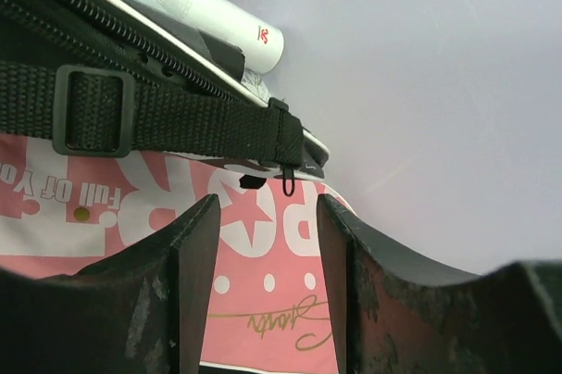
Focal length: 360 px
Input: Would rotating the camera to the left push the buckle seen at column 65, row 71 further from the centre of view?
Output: no
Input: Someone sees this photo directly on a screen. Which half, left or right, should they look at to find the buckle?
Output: left
